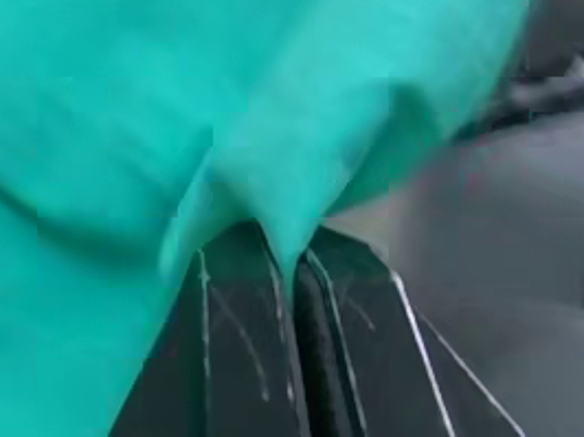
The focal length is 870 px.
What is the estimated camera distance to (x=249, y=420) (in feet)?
0.202

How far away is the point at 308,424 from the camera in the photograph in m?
0.063

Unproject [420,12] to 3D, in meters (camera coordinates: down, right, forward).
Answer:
(-0.022, 0.013, 0.093)

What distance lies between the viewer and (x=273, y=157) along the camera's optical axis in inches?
3.32

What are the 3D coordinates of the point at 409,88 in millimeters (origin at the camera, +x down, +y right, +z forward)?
(-13, 12, 89)

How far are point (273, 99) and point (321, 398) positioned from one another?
0.112 feet

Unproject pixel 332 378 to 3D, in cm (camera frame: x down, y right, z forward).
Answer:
(1.2, 0.3, 6.8)

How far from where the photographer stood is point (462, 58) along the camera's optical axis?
96mm

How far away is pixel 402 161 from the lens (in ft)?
0.319

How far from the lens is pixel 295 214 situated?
8.1 cm

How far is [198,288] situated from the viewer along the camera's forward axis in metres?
0.071

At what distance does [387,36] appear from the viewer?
90 mm

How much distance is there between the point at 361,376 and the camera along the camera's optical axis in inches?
2.65
